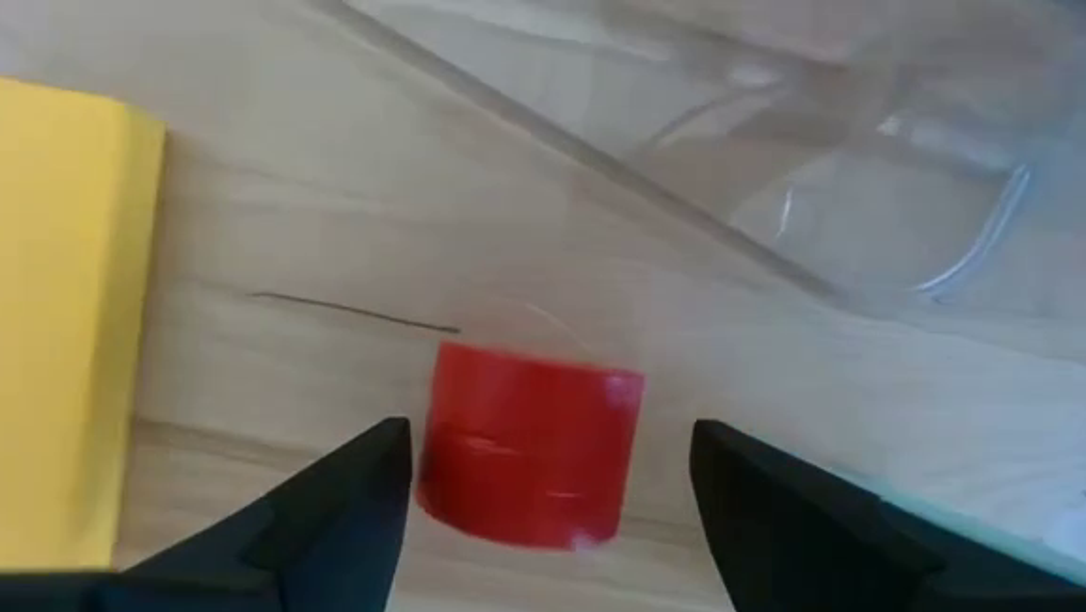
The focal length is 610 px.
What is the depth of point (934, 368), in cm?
12.1
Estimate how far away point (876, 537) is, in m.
0.06
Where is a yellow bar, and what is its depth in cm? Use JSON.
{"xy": [21, 321], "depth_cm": 9.0}
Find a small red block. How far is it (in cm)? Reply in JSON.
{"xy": [529, 439], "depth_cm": 9.5}
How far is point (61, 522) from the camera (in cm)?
9.2
